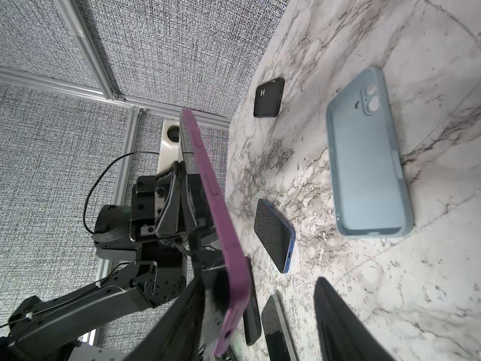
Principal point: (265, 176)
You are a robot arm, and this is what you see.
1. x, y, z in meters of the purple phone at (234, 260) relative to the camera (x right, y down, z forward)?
[-0.009, 0.029, 0.072]
